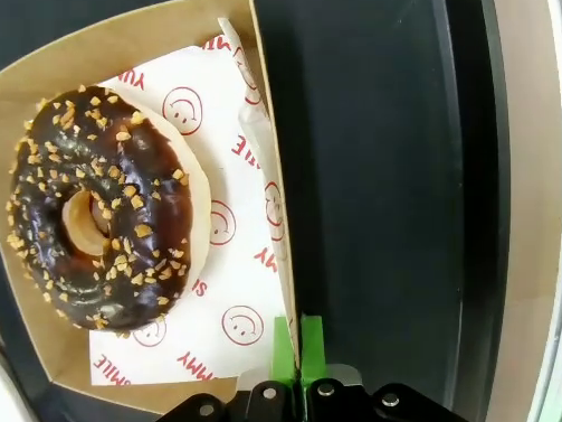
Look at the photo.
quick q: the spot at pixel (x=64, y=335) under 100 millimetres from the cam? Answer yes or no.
No.
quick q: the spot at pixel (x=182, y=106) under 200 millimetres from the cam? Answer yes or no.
Yes.
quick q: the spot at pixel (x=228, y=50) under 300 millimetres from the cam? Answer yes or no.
Yes.
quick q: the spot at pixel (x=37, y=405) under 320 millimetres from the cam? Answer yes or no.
Yes.
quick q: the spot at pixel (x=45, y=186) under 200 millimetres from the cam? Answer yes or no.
Yes.
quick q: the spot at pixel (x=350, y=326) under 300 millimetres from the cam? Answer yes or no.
Yes.
